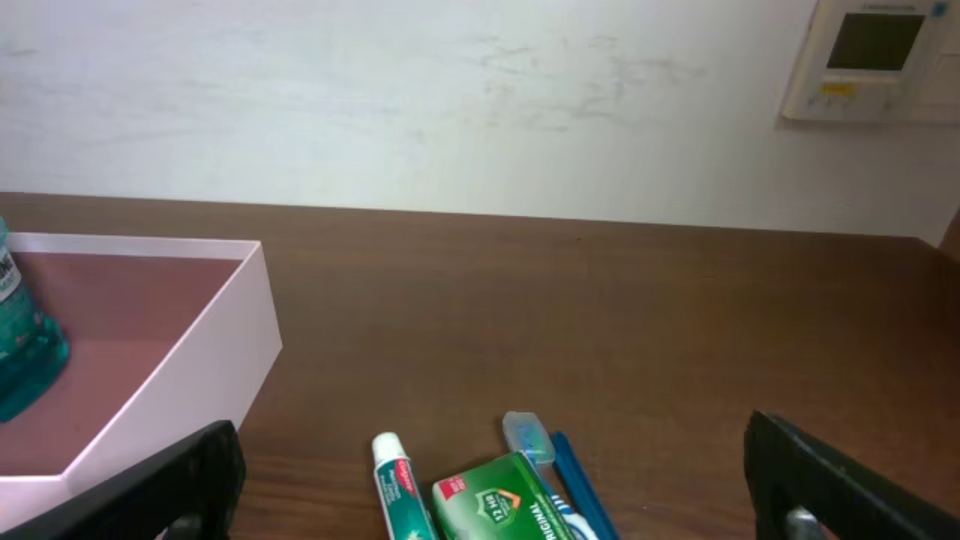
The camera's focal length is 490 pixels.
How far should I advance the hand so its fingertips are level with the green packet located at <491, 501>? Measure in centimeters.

9.9

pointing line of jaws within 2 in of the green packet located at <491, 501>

no

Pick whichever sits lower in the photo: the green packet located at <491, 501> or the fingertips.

the green packet located at <491, 501>

